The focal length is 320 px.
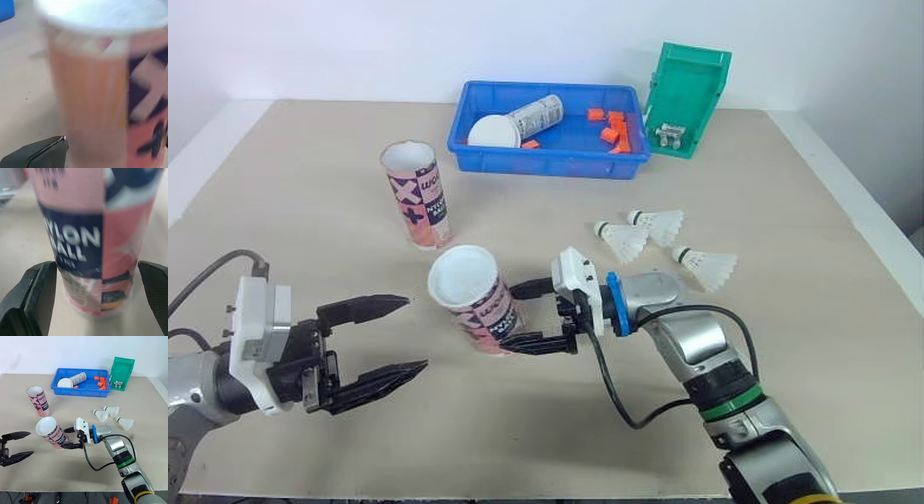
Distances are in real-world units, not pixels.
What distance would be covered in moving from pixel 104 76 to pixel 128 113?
2.4cm

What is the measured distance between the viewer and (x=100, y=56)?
13.5 centimetres

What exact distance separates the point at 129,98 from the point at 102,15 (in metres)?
0.039

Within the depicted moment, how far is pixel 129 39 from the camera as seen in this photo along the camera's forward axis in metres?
0.130

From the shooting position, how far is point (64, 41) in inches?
5.47

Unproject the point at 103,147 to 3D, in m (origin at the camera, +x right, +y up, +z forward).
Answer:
(0.010, -0.033, 0.165)

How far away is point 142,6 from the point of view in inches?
6.13

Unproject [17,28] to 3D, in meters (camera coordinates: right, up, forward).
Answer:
(-0.096, 0.081, 0.513)

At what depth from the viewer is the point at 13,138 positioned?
0.293 metres

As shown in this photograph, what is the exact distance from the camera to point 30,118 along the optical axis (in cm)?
31.7

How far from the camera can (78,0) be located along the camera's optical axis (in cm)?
16.3

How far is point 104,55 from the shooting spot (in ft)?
0.440

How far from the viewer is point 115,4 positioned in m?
0.159

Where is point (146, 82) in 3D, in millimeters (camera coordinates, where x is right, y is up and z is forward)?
(29, 1, 144)
